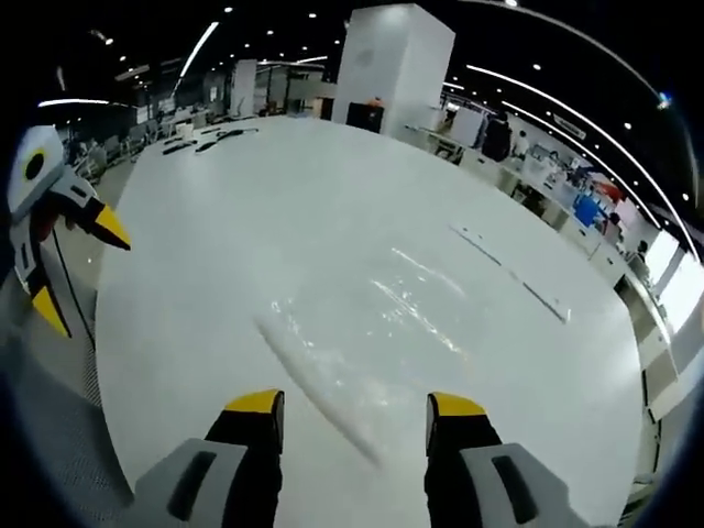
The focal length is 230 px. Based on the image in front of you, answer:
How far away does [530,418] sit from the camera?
6.58 inches

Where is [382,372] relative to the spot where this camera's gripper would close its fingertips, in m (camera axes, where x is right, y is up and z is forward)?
(0.015, -0.024, 0.068)

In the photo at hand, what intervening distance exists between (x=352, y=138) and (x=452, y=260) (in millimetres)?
842

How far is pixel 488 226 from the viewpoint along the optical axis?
472mm

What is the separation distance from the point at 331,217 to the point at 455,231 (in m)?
0.24

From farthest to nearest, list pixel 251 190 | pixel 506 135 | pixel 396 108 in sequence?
pixel 396 108
pixel 506 135
pixel 251 190

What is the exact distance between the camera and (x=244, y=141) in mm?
694

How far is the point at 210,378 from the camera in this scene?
15.9 centimetres

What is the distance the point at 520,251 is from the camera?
1.398ft

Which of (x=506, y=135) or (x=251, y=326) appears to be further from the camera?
(x=506, y=135)

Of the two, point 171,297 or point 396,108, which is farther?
point 396,108

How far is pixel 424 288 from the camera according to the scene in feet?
0.92

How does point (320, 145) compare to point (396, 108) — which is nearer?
point (320, 145)

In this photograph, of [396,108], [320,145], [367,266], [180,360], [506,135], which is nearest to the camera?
[180,360]

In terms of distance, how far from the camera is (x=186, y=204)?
13.32 inches

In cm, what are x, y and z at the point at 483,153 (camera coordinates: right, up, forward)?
(125.0, 124.7, 171.1)

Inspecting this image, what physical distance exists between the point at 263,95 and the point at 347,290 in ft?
20.79

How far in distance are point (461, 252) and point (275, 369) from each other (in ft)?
1.09

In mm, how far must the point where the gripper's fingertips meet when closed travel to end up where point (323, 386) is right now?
68

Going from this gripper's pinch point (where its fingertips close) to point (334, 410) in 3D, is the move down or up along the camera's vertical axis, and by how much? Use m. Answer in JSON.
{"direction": "down", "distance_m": 0.046}

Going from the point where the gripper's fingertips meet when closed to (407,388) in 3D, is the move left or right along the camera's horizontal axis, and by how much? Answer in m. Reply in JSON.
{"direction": "right", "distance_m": 0.037}

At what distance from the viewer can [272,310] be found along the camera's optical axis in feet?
0.73

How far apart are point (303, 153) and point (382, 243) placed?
18.64 inches

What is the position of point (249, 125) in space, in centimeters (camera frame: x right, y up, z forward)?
(-57.0, 86.8, 96.8)

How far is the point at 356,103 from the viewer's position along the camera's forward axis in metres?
1.96

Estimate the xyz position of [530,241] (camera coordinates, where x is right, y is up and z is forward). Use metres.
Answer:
(0.486, 0.115, 0.491)

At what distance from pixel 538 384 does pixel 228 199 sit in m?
0.56
